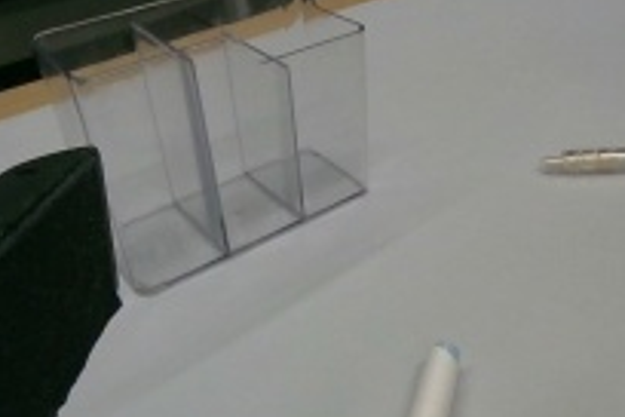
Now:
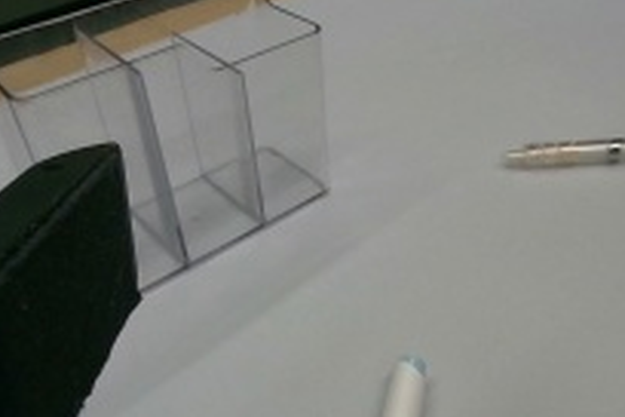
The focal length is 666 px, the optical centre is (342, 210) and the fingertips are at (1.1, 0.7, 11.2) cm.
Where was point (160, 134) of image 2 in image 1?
[209, 127]
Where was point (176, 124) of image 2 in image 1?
[222, 122]
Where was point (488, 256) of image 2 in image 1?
[524, 255]
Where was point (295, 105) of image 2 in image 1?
[338, 110]
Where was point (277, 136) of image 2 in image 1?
[319, 139]
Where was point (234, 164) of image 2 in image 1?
[276, 163]
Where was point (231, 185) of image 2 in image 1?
[273, 182]
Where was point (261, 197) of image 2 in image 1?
[302, 194]
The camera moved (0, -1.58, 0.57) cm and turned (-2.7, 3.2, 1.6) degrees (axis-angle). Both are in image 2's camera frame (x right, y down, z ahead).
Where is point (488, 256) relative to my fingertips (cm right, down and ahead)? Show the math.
In image 1: (524, 255)
Lens distortion: small
With the camera's turn undone = (524, 255) rotated by (2.7, -3.2, -1.6) degrees = (485, 219)
Shift in y = 219 - 256 = -37 px
Pixels from centre = 219 - 210 = 9 px
Depth = (focal length · move down - pixels from centre · move ahead) / shift = (666 · (-1.58) - 9 · 0.57) / (-37) = (-1052.28 - 5.13) / (-37) = -1057.41 / (-37) = 28.6 cm
Right of the camera = (x - centre x) · depth / focal length = (488 - 342) · 28.6 / 666 = 6.3 cm
Down from the camera = (y - centre y) · depth / focal length = (256 - 210) · 28.6 / 666 = 2.0 cm
From the fingertips = (right, down, depth) - fingertips = (6.3, 2.0, 28.6) - (1.1, 0.7, 11.2) = (5.2, 1.3, 17.4) cm
Would the fingertips close on that exact spot? no
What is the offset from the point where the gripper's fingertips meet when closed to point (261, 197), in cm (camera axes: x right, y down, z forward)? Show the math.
In image 1: (302, 194)
Lens distortion: small
With the camera's turn undone = (302, 194) rotated by (2.7, -3.2, -1.6) degrees = (263, 164)
Shift in y = 164 - 197 = -33 px
Pixels from centre = 164 - 210 = -46 px
Depth = (focal length · move down - pixels from centre · move ahead) / shift = (666 · (-1.58) - (-46) · 0.57) / (-33) = (-1052.28 - (-26.22)) / (-33) = -1026.06 / (-33) = 31.1 cm
Right of the camera = (x - centre x) · depth / focal length = (261 - 342) · 31.1 / 666 = -3.8 cm
Down from the camera = (y - centre y) · depth / focal length = (197 - 210) · 31.1 / 666 = -0.6 cm
From the fingertips = (right, down, depth) - fingertips = (-3.8, -0.6, 31.1) - (1.1, 0.7, 11.2) = (-4.9, -1.3, 19.9) cm
Would the fingertips close on that exact spot? no
